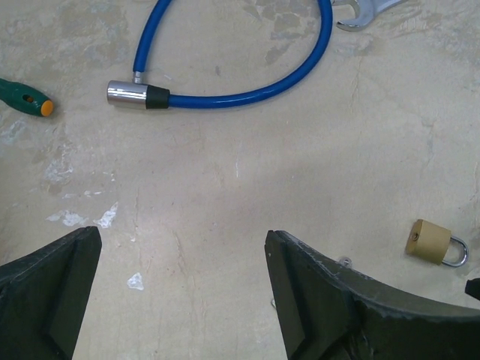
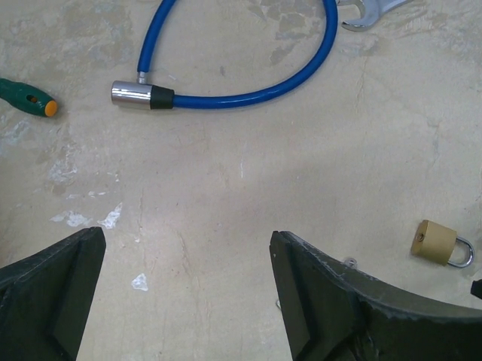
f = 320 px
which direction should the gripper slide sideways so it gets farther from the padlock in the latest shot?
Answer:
left
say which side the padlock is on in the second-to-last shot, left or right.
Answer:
right
